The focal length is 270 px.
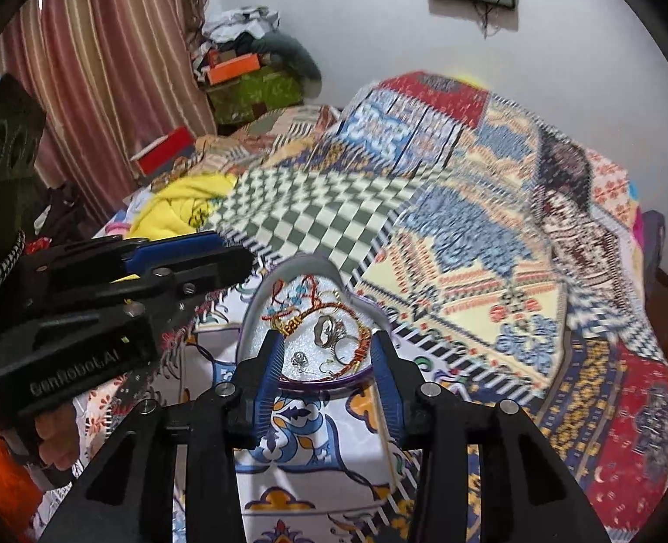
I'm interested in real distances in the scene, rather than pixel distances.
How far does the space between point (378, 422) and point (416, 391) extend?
0.313ft

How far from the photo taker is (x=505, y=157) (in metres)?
0.397

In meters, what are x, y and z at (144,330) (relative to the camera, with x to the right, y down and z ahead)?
(-0.059, 0.018, 0.068)

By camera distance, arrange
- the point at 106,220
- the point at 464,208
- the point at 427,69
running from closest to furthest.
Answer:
the point at 464,208 < the point at 427,69 < the point at 106,220

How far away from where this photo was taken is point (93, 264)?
0.311 feet

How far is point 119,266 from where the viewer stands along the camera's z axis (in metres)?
0.109

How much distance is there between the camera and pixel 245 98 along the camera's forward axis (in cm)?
117.2

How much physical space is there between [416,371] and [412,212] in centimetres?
16.8

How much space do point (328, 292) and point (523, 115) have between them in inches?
24.68

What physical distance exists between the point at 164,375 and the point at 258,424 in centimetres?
15.9

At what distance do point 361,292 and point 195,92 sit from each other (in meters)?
1.766

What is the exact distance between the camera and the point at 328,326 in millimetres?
172

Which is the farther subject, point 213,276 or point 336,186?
point 336,186

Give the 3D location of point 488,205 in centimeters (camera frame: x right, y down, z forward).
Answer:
(18.2, -7.7, 27.3)

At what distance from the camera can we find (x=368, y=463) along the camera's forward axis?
13.4 cm

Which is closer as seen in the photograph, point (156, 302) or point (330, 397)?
point (156, 302)

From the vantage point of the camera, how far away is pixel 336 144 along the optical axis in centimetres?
43.3

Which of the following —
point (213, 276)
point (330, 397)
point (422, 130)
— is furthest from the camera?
point (422, 130)

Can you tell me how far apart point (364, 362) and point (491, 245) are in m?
0.142

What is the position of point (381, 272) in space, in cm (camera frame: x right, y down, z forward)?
(3.7, 0.0, 20.7)

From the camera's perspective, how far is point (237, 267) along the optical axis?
123 millimetres

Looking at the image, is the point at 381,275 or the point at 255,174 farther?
the point at 255,174

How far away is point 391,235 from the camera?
0.217 metres
